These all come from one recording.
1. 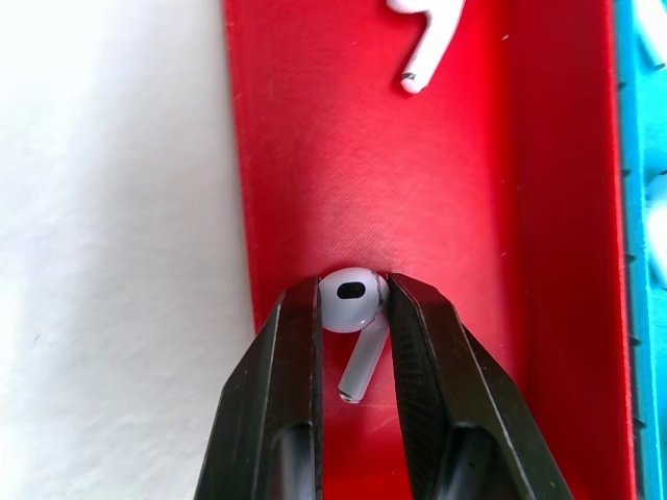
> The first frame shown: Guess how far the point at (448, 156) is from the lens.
around 10.9 cm
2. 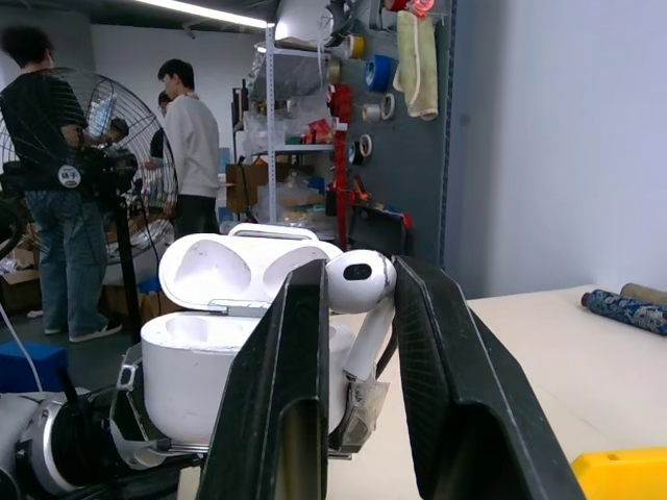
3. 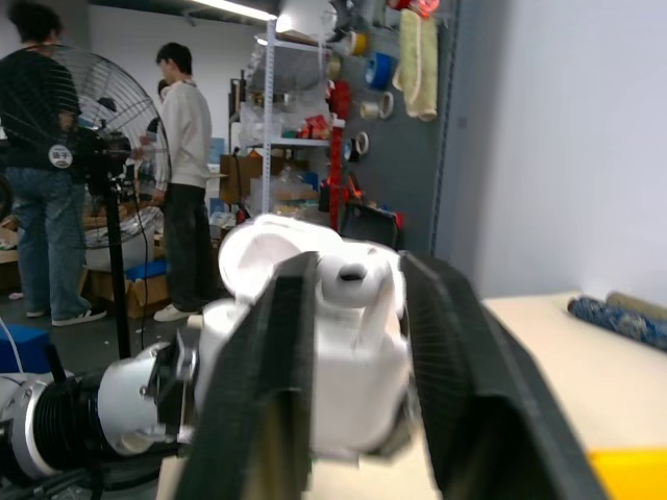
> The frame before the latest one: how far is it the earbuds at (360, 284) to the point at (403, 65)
around 110.0 cm
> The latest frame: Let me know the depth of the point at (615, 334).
around 68.1 cm
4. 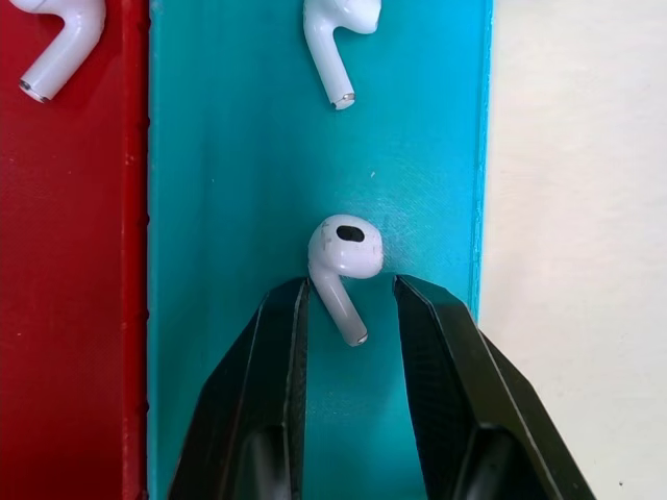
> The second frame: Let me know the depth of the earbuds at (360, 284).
around 9.4 cm
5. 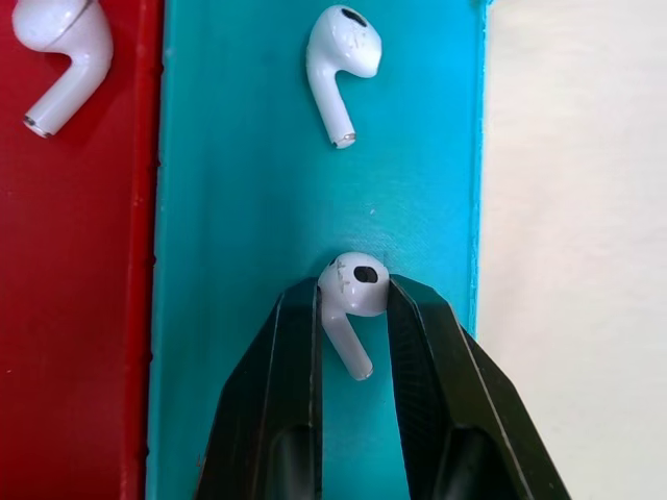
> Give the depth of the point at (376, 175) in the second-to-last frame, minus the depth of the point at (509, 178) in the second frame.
-93.0 cm
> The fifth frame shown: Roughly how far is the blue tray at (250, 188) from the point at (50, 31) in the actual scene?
around 5.2 cm
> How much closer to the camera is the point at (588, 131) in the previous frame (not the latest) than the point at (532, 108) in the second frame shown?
83.1 cm
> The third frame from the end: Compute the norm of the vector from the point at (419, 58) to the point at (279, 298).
around 108.9 cm
